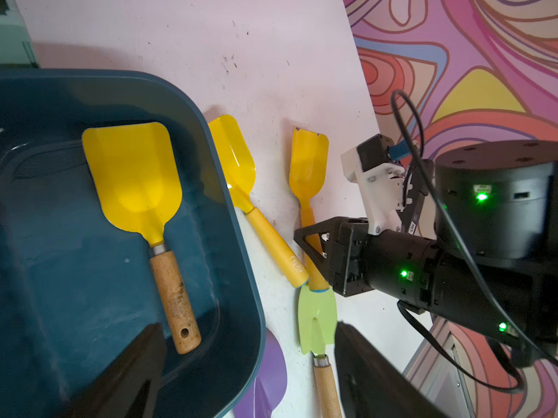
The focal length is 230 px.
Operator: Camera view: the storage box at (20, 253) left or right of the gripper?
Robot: left
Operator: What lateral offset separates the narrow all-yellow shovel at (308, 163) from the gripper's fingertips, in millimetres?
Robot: right: 83mm
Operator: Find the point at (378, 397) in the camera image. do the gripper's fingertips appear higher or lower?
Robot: higher
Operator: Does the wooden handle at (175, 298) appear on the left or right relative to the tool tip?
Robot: left
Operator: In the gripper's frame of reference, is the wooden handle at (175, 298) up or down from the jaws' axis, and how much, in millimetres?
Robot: down: 67mm
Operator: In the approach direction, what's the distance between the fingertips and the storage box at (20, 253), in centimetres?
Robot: 7.5cm
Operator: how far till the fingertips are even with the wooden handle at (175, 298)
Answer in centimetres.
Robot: 8.1cm
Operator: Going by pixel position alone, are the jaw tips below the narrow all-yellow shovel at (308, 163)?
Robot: yes
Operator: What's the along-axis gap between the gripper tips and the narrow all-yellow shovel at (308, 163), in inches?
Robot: 9.7in
